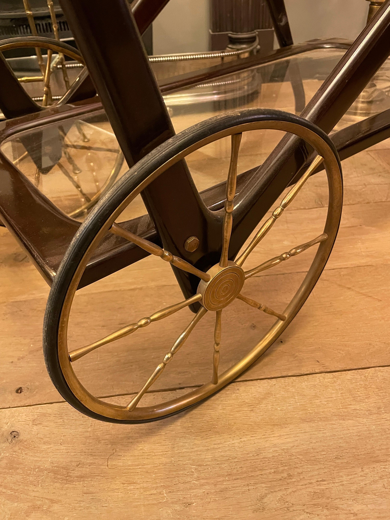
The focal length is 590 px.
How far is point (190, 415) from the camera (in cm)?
65.4
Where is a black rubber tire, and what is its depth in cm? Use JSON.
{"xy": [113, 204], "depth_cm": 44.7}
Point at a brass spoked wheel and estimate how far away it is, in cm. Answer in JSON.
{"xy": [210, 278], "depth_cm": 56.3}
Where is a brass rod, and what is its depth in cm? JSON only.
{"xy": [230, 199], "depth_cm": 51.6}
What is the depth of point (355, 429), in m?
0.628
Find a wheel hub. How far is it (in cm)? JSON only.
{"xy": [221, 286], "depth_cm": 58.0}
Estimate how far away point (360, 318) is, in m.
0.743
